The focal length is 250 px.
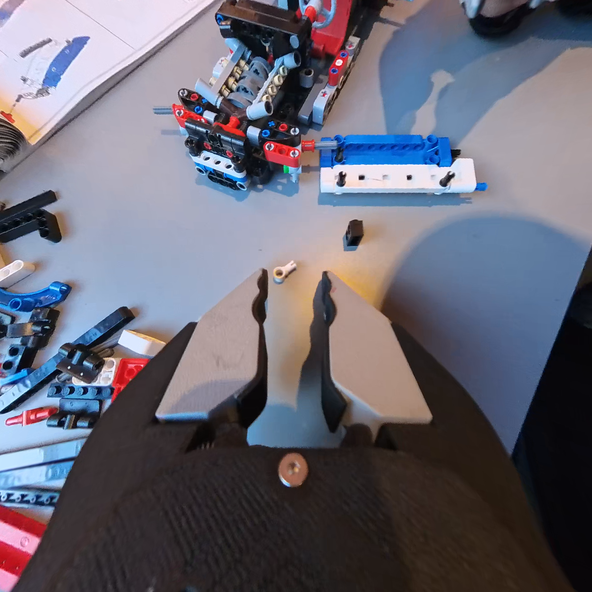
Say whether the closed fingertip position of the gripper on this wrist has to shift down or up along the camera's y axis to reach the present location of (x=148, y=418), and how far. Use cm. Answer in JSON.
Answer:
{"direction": "down", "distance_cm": 4.6}

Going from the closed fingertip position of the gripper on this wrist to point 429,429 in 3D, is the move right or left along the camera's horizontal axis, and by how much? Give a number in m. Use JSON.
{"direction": "right", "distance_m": 0.033}

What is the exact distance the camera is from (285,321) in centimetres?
15.5

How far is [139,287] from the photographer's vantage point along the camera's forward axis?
16.2cm

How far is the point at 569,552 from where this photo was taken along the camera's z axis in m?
0.187

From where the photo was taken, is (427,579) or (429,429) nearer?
(427,579)

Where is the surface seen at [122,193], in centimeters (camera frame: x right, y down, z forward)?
(-12.5, -7.4, 17.8)

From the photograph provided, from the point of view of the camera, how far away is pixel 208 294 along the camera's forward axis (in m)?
0.161

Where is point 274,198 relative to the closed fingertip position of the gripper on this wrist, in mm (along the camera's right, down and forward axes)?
(-15, -54, 23)

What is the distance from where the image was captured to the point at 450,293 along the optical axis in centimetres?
15.7

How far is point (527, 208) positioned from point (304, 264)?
0.156 metres

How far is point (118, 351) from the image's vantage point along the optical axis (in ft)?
0.501

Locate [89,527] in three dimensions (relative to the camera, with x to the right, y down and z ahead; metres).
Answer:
(-0.037, 0.042, 0.045)

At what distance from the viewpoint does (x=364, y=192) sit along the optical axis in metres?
0.162

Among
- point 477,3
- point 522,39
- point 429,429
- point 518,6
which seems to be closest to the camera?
point 429,429

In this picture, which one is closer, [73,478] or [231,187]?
[73,478]

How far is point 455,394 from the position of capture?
69 millimetres

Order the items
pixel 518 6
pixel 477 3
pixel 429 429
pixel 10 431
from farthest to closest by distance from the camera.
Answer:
pixel 518 6
pixel 10 431
pixel 477 3
pixel 429 429

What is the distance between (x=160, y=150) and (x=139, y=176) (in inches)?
1.02

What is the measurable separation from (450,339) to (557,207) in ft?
0.394

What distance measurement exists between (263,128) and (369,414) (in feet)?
0.554

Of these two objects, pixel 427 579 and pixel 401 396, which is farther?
pixel 401 396

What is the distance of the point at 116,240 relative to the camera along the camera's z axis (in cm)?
17.0

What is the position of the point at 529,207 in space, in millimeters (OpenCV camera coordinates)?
(158, -60, 168)

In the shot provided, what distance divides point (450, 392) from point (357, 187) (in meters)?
0.140

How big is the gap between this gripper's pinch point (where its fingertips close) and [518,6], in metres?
0.243

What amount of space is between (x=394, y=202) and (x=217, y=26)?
0.716ft
